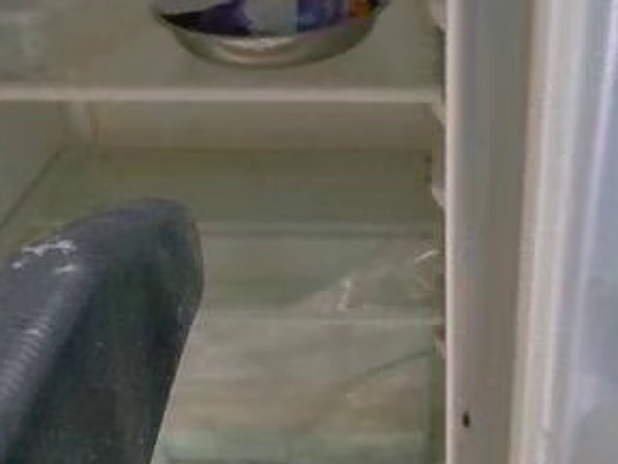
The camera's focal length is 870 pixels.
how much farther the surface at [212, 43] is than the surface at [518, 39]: 20.1 centimetres
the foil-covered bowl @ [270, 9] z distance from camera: 56.1 centimetres
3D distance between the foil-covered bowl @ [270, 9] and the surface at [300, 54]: 4.3 centimetres
